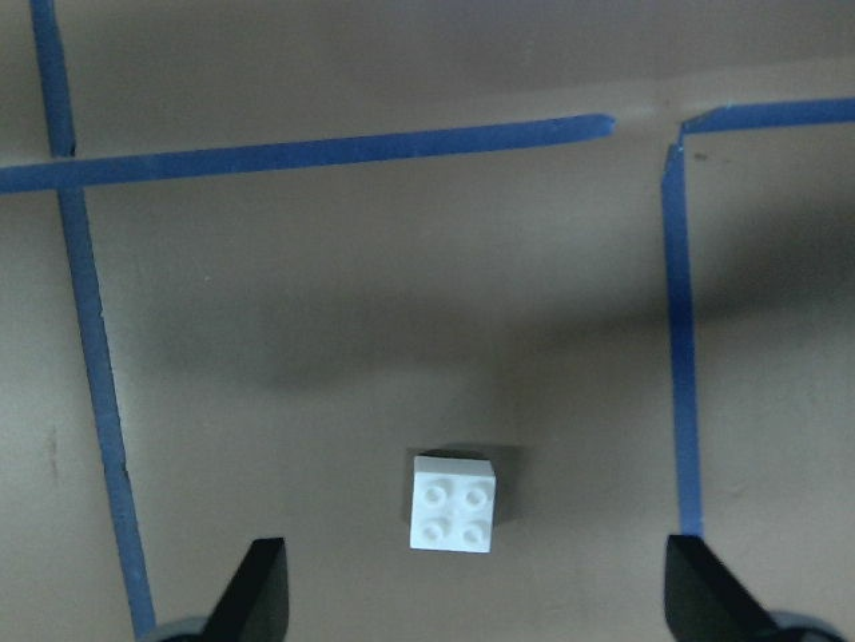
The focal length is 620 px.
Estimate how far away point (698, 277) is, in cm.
24.3
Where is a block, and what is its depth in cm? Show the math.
Position in the image: (452, 488)
Endpoints: (450, 549), (456, 459)
Size in pixels = √((456 − 450)² + (549 − 459)²) = 90 px
Physical size ≈ 3.5 cm
Depth = focal length × physical size ÷ size in pixels = 620 × 3.5 ÷ 90 = 24.1 cm
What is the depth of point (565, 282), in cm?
24.2
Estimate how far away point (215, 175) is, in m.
0.233
